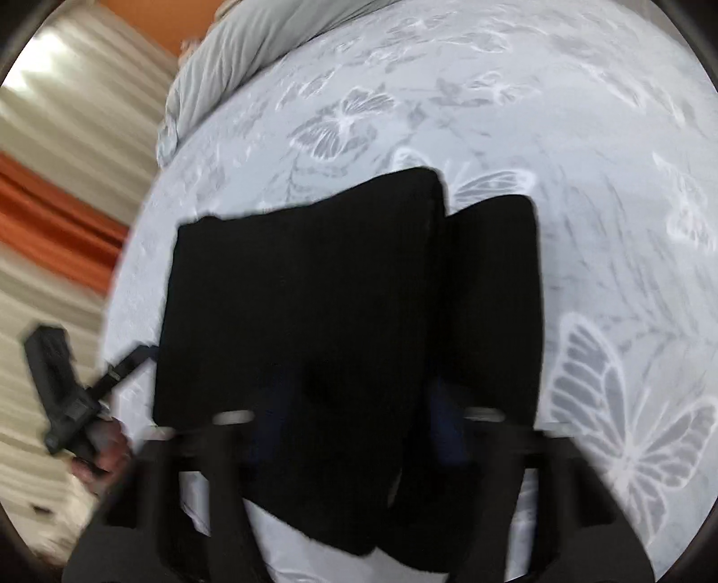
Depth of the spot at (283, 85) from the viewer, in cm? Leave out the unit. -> 45.3
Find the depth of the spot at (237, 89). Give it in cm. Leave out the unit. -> 72.9
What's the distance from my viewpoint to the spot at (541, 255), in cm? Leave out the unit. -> 13.0
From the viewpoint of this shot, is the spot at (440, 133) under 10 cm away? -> Nope.
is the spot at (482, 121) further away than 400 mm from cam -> Nope.
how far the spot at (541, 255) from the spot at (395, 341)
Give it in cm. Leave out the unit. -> 9.7
